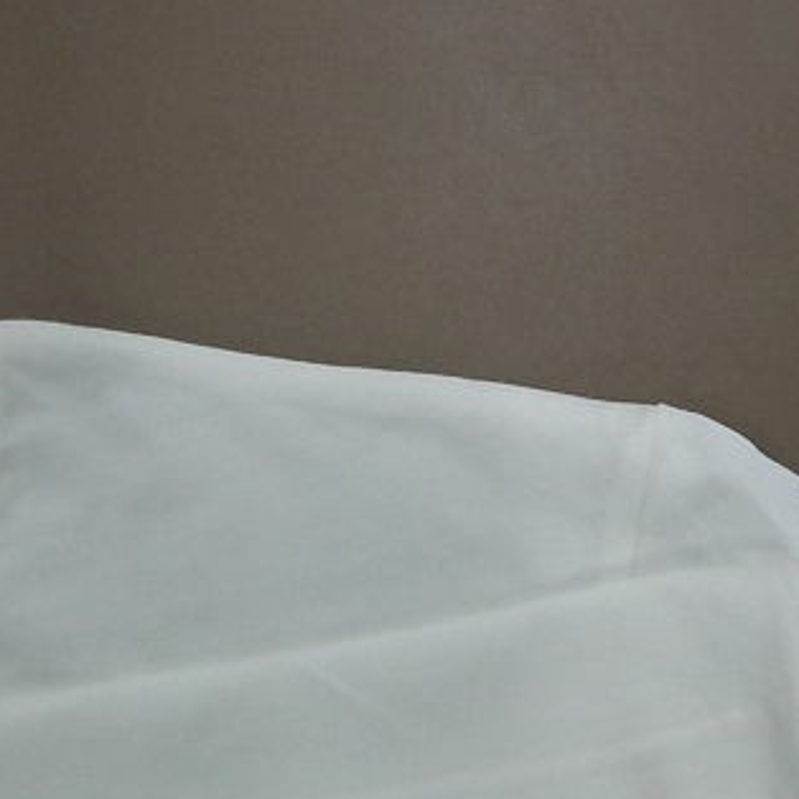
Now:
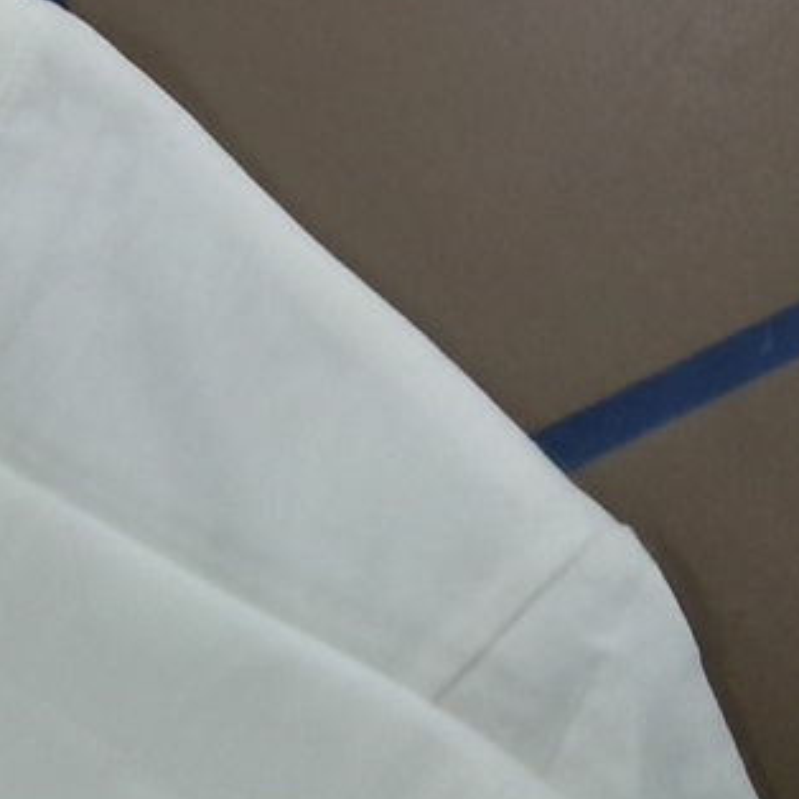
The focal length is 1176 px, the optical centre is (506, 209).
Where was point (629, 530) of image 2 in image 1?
moved
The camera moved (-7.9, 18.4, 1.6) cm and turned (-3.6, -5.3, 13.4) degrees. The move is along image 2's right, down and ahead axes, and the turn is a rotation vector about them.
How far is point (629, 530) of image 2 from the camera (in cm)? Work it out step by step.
Match in image 1: it moved, so can't triangulate
Depth by eye ≈ 21.6 cm
